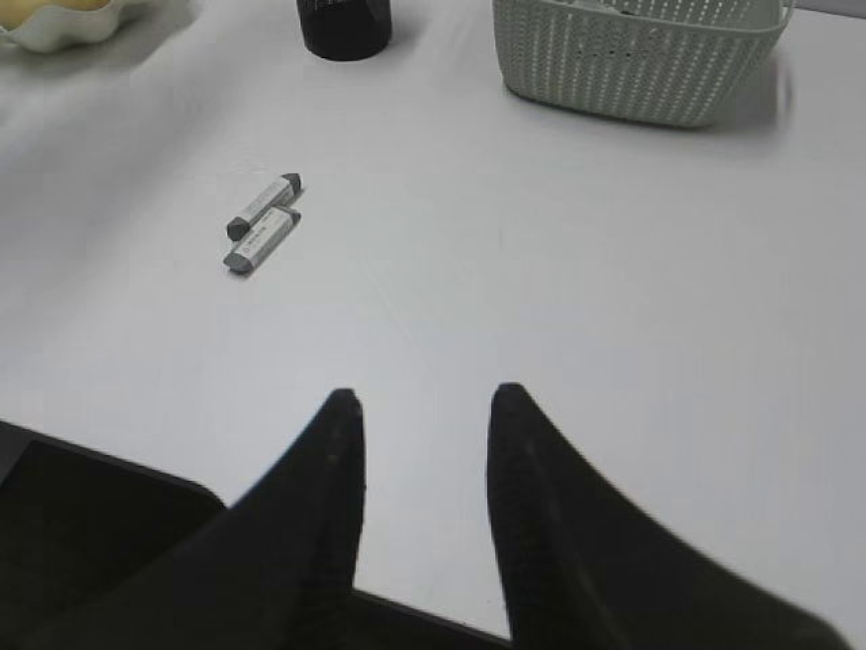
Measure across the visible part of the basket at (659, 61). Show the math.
Physical span ≈ 17.2 cm
Opposite edges: (499, 63), (759, 63)
Span in pixels = 759 − 499 = 260 px
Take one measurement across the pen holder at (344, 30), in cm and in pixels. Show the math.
Physical span ≈ 7.1 cm
Opposite edges: (302, 30), (391, 30)
Span in pixels = 391 − 302 = 89 px
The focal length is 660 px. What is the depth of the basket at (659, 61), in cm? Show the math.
Distance from the camera = focal length × physical span ÷ span in pixels = 660 × 17.2 ÷ 260 = 43.7 cm
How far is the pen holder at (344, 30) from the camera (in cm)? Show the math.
Distance from the camera = focal length × physical span ÷ span in pixels = 660 × 7.1 ÷ 89 = 52.7 cm
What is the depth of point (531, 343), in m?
0.371
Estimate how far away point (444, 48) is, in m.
0.541
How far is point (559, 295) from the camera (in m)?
0.391
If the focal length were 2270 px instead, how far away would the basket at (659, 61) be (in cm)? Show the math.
Distance from the camera = focal length × physical span ÷ span in pixels = 2270 × 17.2 ÷ 260 = 150.2 cm
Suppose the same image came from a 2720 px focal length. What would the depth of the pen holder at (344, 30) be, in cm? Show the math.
Distance from the camera = focal length × physical span ÷ span in pixels = 2720 × 7.1 ÷ 89 = 217.0 cm
